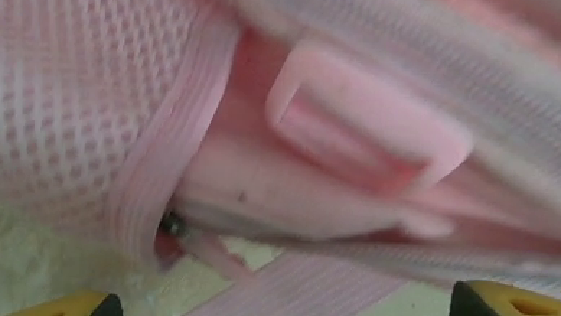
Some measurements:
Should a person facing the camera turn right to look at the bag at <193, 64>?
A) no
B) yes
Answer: B)
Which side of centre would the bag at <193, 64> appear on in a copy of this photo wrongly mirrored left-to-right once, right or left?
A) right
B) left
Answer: A)
